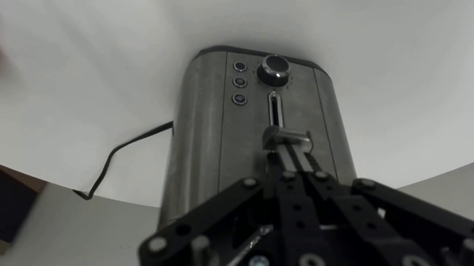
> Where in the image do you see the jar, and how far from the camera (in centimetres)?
This image doesn't seem to have a jar in it.
> Is there a knob in view?
Yep.
> Find a toaster. Give the pixel, then the depth in centimetres.
198,122, 19.8 cm
